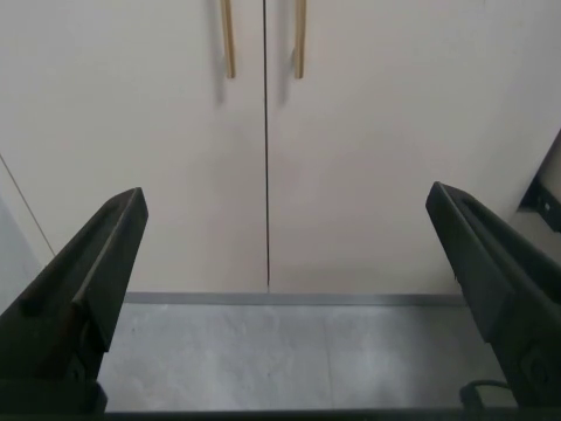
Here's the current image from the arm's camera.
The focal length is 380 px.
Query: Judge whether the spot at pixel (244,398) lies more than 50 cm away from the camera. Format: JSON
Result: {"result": true}
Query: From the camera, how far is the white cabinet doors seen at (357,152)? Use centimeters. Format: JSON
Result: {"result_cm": 56.5}
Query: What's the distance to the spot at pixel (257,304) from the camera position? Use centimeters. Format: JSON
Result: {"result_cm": 88.4}
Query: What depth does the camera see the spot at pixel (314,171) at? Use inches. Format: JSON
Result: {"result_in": 23.0}
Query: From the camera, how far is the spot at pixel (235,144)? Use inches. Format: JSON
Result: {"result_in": 21.6}
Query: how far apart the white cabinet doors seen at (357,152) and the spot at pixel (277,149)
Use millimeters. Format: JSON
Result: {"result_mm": 118}
